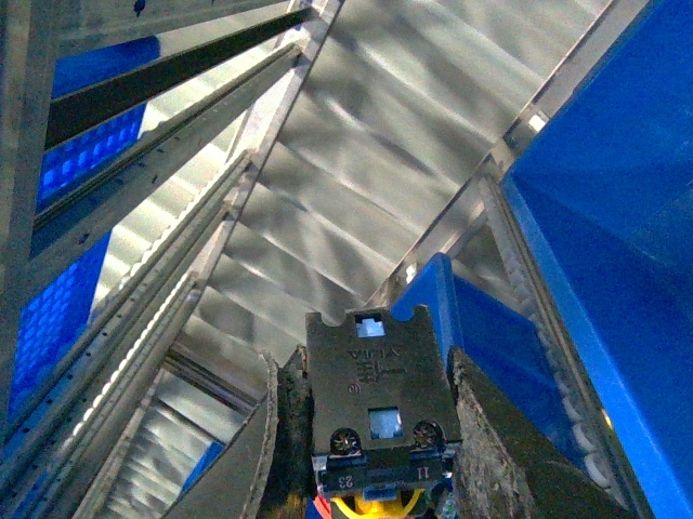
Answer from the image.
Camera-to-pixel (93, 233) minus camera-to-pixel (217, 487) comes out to 23.6 centimetres.
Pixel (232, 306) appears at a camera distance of 127.3 centimetres.
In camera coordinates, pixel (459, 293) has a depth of 48.1 centimetres.
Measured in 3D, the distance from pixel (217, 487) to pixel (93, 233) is 28.8 centimetres.
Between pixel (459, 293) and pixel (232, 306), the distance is 92.2 centimetres.
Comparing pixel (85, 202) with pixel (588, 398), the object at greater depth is pixel (588, 398).
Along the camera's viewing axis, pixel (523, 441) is 6.8 centimetres out.
